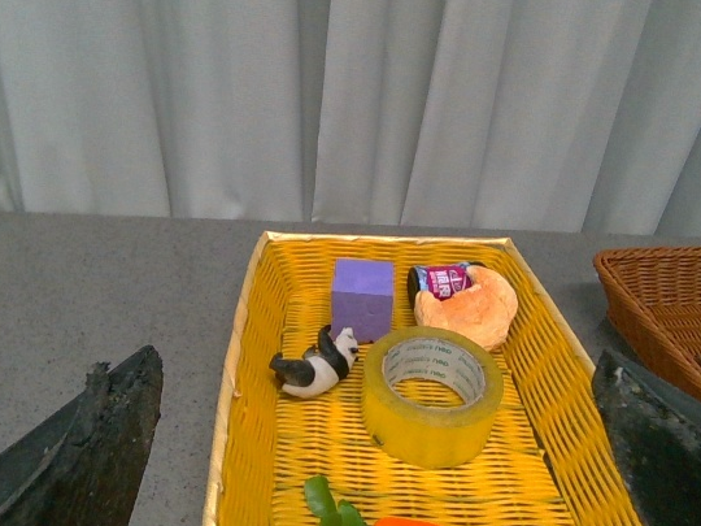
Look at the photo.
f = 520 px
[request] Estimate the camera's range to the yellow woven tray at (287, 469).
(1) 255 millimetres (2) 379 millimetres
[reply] 2
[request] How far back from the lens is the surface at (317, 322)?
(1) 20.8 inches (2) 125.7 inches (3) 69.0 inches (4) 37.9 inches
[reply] 1
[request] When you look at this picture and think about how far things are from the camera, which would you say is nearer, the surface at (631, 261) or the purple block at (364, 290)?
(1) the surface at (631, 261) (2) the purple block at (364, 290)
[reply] 2
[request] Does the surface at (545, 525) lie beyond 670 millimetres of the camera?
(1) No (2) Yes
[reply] 1
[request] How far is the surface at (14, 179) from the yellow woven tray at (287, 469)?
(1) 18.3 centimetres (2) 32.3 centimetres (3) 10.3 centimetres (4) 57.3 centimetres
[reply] 4
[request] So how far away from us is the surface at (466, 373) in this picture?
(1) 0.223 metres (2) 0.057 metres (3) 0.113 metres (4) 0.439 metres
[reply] 4
